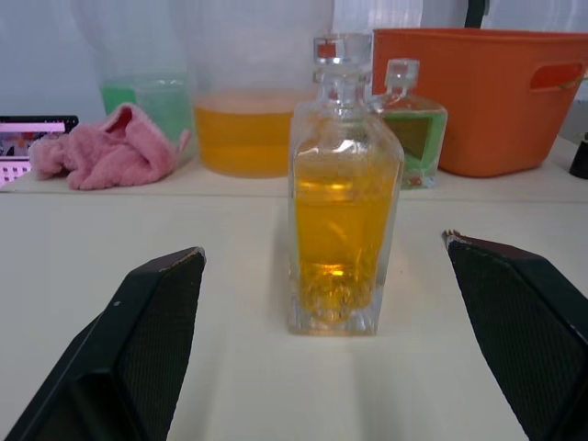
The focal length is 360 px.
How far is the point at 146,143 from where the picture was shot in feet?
1.346

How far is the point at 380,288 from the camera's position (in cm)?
20.4

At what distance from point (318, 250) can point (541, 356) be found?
0.423 ft

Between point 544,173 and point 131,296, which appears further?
point 544,173

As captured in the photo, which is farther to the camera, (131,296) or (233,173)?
(233,173)

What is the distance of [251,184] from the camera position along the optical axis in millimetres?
408

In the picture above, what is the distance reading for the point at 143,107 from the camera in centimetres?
43.5

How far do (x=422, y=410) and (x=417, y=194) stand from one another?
26.1 cm

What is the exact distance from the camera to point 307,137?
7.22 inches

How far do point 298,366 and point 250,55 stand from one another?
30.0 centimetres

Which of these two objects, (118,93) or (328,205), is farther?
(118,93)

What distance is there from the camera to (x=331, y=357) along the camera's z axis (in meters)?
0.196

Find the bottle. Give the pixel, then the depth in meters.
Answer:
(343, 201), 0.175 meters

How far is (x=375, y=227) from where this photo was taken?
0.599 feet

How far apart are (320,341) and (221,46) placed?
0.969 feet

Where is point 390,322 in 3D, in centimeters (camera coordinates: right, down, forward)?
(5.9, 6.2, 21.8)

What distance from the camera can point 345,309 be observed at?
206mm

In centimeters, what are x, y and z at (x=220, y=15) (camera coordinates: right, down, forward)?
(-7.0, -19.5, 34.1)
